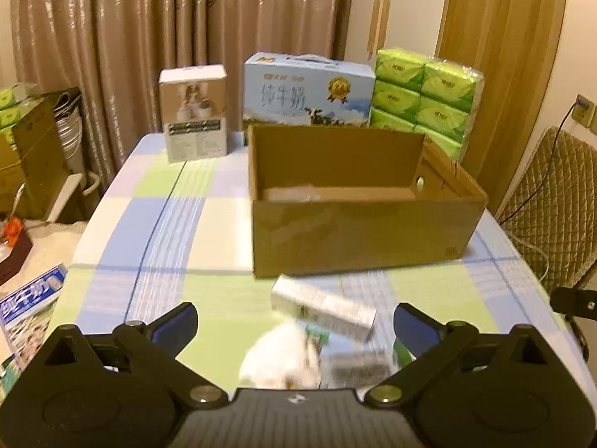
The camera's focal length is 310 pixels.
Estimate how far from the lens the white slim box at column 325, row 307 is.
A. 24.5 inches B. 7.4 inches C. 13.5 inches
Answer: C. 13.5 inches
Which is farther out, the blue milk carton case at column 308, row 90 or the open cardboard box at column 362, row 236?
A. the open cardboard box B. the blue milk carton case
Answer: B. the blue milk carton case
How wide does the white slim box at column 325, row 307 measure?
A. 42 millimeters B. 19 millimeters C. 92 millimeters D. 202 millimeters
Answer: A. 42 millimeters
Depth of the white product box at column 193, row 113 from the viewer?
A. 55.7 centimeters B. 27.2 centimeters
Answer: A. 55.7 centimeters
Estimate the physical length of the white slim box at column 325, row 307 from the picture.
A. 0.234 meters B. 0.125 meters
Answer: B. 0.125 meters
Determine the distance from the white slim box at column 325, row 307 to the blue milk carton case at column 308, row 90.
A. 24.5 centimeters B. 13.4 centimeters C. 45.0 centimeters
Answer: C. 45.0 centimeters
